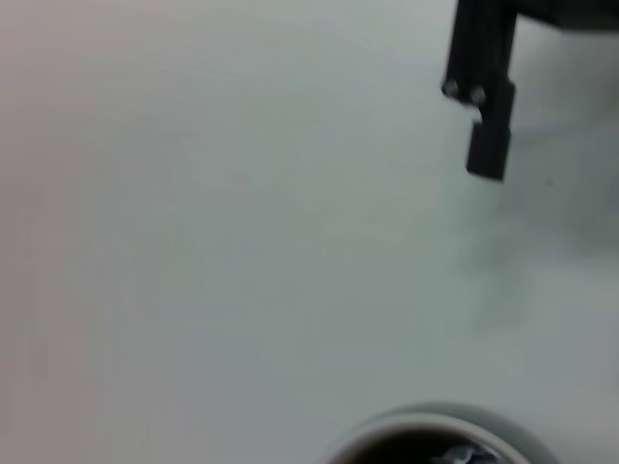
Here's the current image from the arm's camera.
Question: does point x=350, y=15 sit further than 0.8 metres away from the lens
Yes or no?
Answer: No.

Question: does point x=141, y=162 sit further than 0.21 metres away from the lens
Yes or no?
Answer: Yes.

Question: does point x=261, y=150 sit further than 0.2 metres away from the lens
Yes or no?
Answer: Yes.

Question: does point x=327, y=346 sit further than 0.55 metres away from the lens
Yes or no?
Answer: No.

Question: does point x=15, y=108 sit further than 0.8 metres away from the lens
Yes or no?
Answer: No.

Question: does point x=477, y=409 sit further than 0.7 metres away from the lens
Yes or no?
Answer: No.

